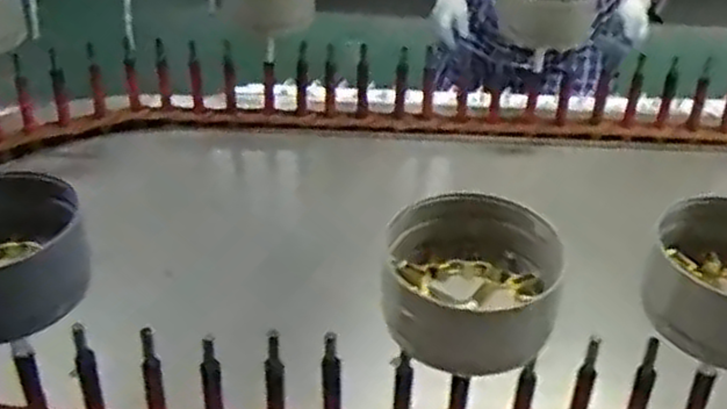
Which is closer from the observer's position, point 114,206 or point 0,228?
point 0,228

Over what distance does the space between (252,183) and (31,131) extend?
331 mm

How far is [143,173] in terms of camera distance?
1.255 m

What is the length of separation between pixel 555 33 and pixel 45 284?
2.715 ft

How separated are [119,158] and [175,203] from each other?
0.117 m

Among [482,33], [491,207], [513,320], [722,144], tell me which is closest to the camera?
[513,320]

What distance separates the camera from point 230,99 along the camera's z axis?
53.36 inches

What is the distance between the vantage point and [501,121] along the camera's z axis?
1.306 metres

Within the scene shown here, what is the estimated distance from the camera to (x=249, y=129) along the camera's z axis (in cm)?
133.4

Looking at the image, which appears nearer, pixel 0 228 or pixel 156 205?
pixel 0 228

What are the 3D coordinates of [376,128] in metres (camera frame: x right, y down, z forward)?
(0.021, -0.121, 1.328)

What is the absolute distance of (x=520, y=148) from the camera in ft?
4.222

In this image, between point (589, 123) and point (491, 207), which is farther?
point (589, 123)

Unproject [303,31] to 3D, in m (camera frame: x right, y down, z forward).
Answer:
(-0.091, -0.263, 1.270)

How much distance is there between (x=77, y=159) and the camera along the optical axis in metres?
1.251

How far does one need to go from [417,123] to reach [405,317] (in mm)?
729

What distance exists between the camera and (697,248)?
703 millimetres

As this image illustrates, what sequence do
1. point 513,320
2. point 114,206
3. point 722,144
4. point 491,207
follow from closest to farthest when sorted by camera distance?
point 513,320
point 491,207
point 114,206
point 722,144

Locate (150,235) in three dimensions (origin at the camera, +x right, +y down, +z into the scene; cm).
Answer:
(-30.4, 4.3, 121.0)

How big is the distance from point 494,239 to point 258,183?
0.648 metres

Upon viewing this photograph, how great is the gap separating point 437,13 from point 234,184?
78.2 centimetres

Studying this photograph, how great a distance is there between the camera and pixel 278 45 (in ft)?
4.242

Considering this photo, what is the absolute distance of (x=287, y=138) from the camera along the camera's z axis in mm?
1332
